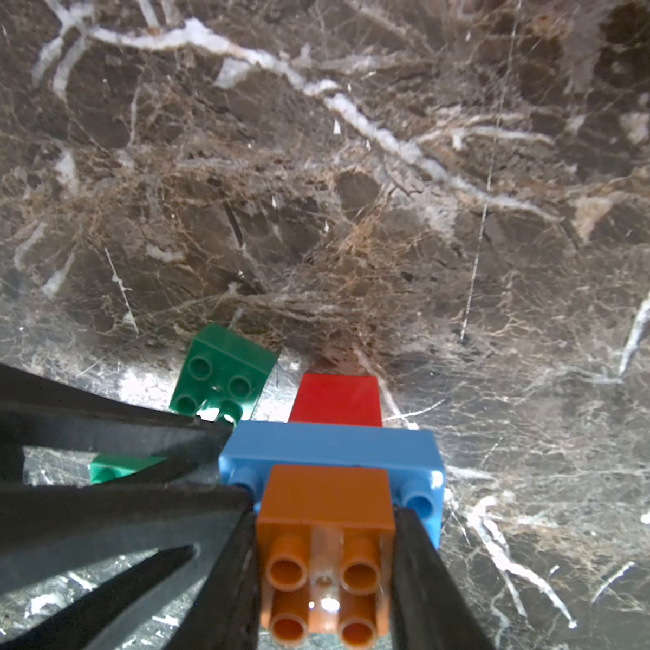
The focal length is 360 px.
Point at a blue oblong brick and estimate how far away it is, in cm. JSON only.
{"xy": [332, 443], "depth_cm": 11.0}
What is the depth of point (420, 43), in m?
0.12
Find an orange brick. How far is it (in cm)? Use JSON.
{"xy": [323, 501], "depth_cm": 8.8}
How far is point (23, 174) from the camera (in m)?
0.15
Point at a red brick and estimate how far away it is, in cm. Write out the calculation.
Pixel: (337, 399)
Opposite edges: (296, 397), (381, 402)
Size in the image = √((381 − 296)² + (402 − 397)²) = 85 px
Physical size ≈ 3.3 cm
Distance = focal length × physical size ÷ size in the image = 360 × 3.3 ÷ 85 = 14.0 cm
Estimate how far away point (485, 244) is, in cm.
13.9
